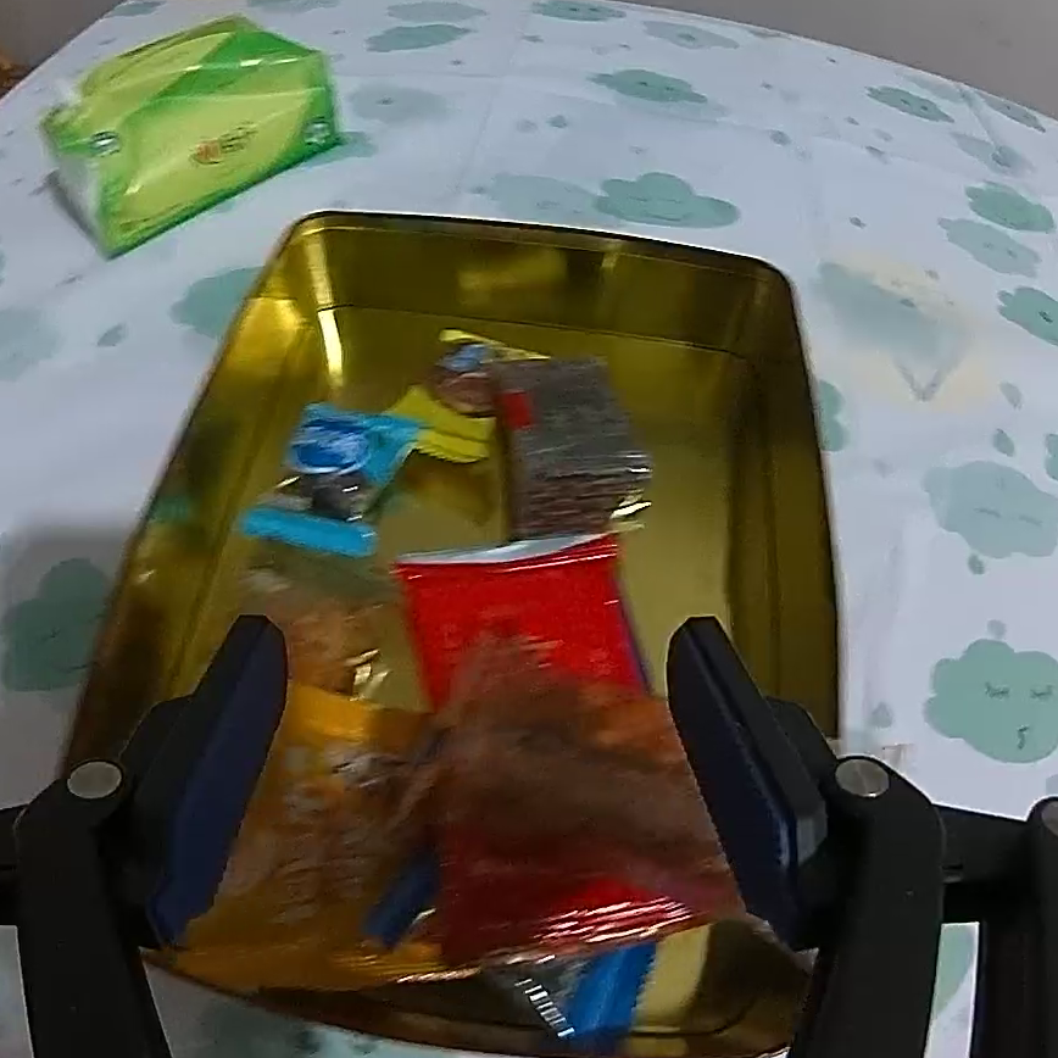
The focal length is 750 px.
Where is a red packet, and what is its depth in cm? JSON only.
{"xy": [518, 622], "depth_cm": 18.1}
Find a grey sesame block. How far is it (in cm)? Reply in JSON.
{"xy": [573, 451], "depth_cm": 20.3}
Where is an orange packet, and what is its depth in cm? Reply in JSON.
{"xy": [323, 780], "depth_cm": 14.8}
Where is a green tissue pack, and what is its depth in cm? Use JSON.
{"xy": [195, 128], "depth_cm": 30.5}
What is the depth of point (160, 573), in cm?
18.7
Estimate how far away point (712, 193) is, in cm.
34.2
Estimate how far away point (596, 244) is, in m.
0.245
